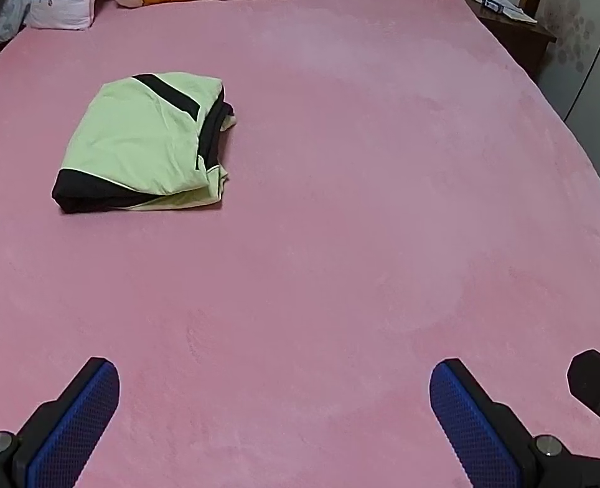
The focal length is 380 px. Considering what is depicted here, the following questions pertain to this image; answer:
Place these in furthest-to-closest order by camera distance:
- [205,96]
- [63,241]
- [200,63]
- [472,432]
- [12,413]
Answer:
[200,63] > [205,96] > [63,241] > [12,413] > [472,432]

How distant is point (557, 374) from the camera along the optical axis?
1.398 ft

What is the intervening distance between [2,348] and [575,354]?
0.816 m

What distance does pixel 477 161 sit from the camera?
671 mm

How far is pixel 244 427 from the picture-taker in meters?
0.373

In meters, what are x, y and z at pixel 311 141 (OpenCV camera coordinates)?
(0.022, -0.179, 0.656)

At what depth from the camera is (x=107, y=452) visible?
33.7 cm

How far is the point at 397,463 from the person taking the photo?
1.176 ft

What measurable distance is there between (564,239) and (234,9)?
3.589 ft

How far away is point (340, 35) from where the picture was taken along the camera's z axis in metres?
0.950

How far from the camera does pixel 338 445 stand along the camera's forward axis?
1.208 feet

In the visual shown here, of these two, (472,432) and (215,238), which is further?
(215,238)

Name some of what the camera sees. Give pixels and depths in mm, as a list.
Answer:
- nightstand (506, 25): 1376 mm
- pink bed (335, 238): 531 mm

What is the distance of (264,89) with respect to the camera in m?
0.756

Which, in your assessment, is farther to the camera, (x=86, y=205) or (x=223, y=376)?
(x=86, y=205)

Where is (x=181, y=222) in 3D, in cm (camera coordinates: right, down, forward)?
(-16.9, -3.1, 52.9)

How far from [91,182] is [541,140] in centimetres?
92.7

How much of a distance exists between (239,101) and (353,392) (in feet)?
1.903
